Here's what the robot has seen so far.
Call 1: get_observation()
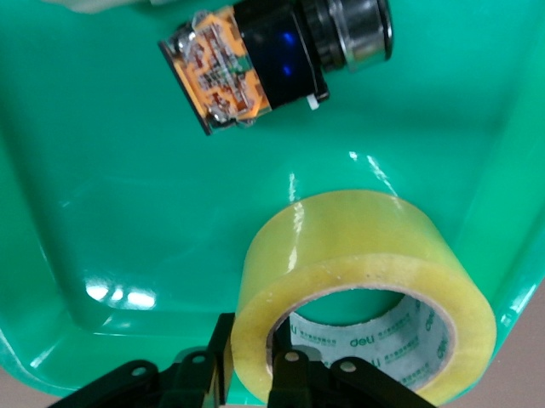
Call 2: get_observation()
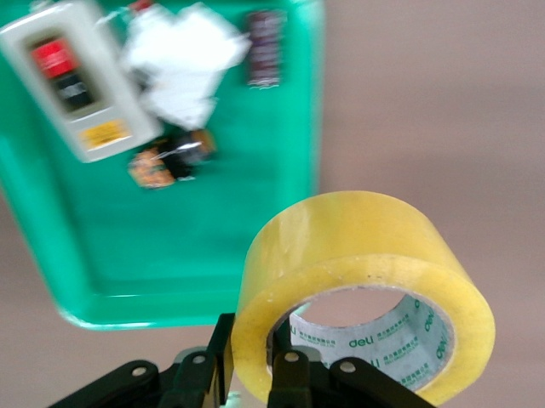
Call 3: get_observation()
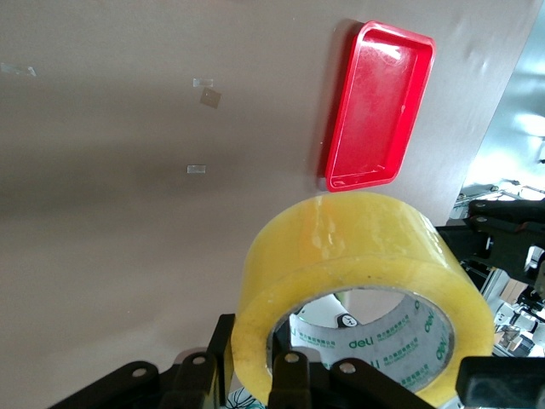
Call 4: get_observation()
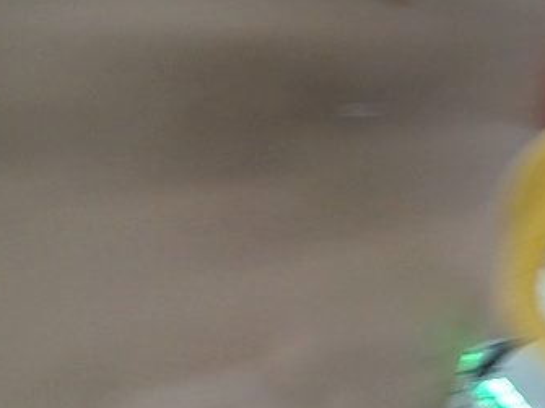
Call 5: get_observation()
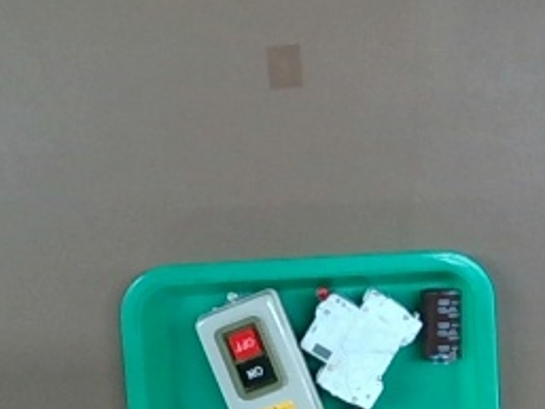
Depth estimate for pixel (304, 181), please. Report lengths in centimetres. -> The camera is 60.1cm from pixel (304, 181).
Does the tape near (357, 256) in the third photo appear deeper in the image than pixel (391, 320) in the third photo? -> no
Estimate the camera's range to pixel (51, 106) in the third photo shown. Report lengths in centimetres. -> About 38.0cm.
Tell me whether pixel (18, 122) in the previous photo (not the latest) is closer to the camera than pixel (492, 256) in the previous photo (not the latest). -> yes
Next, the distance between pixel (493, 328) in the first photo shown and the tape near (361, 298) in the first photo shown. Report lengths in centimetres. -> I get 6.9cm.
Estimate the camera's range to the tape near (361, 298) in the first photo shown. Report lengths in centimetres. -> Its depth is about 18.6cm.
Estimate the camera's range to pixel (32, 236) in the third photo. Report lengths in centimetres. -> Its depth is about 42.5cm.
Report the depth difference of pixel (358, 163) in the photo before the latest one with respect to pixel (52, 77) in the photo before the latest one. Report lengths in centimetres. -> Close to 14.9cm.
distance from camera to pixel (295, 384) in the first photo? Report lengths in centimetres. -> It's roughly 9.7cm from the lens.
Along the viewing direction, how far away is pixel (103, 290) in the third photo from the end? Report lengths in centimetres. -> Depth: 52.1cm.
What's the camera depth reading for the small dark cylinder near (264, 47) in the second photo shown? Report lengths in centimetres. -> The depth is 24.1cm.
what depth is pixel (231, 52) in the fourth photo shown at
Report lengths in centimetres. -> 51.8cm or so.
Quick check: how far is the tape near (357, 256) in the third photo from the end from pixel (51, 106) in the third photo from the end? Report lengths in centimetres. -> The distance is about 41.6cm.
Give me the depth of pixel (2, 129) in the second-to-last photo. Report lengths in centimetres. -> It's about 48.0cm away.
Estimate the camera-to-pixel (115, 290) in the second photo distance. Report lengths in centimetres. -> That's 37.4cm.
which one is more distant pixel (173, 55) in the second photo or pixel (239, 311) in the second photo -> Looks like pixel (173, 55) in the second photo.
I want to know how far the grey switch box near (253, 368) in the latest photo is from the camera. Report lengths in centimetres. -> Close to 55.3cm.
